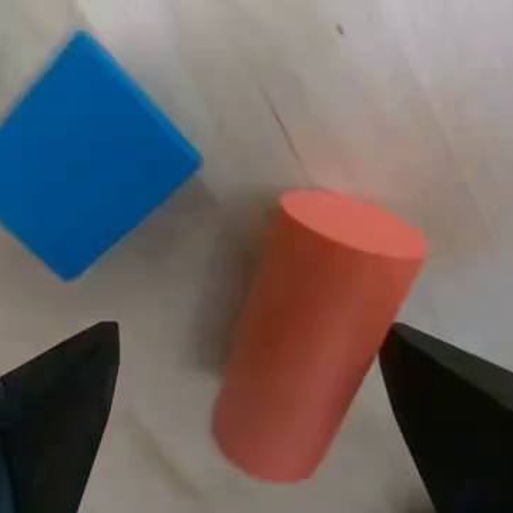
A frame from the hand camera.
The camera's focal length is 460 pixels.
[request] Suppose a toss meant for the red cylinder located at <338, 271> hit the small blue block located at <87, 157> instead. Did it go wide to the right or left of the target, as seen by the camera?
[reply] left
[request] Imagine wiping the image blank with a sideways stroke beginning at the left border. Does the small blue block located at <87, 157> vanish ahead of the centre point?
[reply] yes
